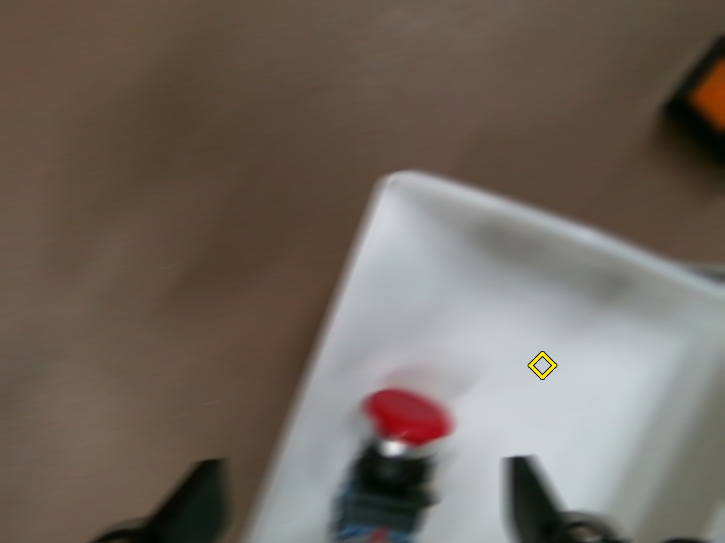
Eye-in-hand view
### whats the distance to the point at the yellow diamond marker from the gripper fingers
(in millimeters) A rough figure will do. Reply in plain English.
My estimate: 113mm.

